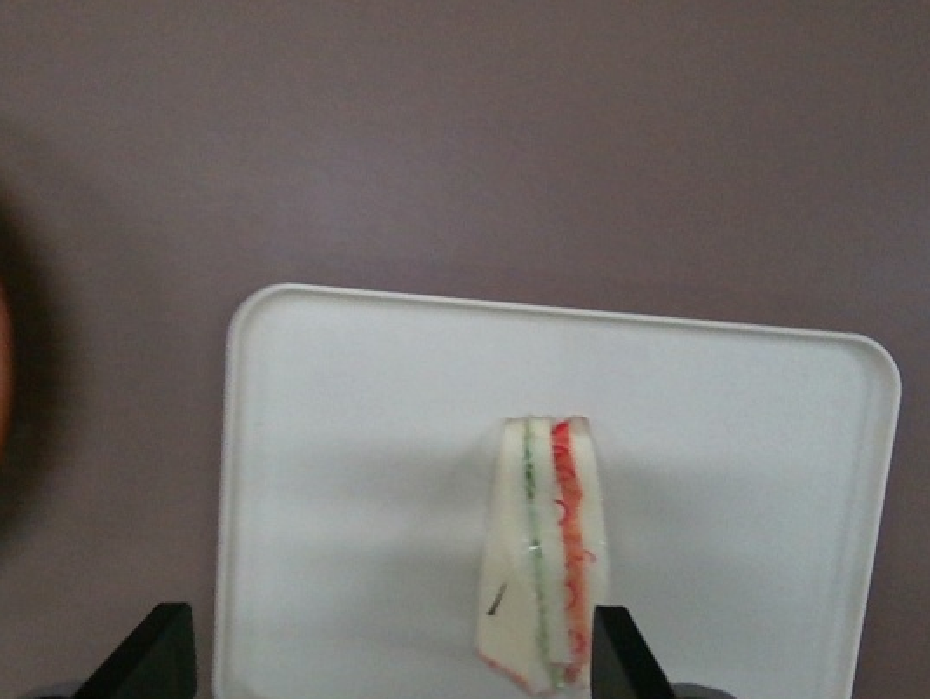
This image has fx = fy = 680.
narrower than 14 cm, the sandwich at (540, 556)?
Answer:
Yes.
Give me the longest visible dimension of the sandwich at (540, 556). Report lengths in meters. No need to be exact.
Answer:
0.14
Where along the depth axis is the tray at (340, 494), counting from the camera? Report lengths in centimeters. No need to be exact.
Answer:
38
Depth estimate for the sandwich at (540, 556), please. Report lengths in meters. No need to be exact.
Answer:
0.34
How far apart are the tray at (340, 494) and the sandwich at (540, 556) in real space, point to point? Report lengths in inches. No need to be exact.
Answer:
5
